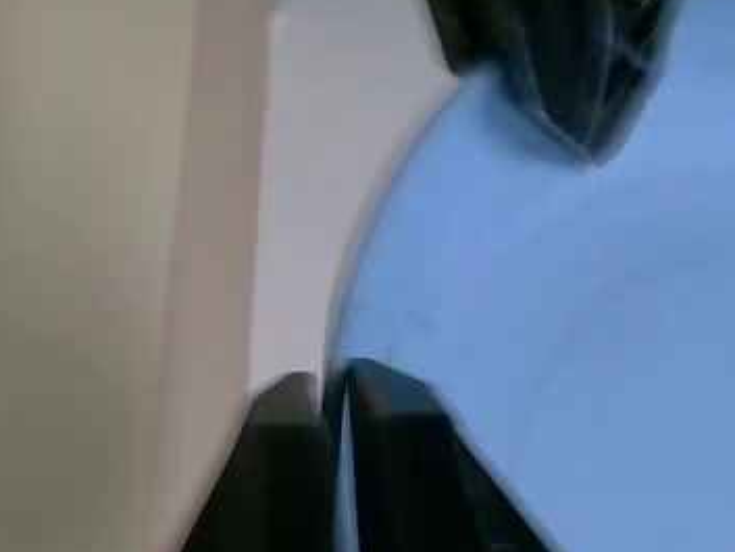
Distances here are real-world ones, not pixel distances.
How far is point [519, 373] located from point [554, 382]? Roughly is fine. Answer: 6 mm
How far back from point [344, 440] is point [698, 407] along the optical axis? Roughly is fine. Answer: 46 mm
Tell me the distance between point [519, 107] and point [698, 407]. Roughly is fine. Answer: 54 mm
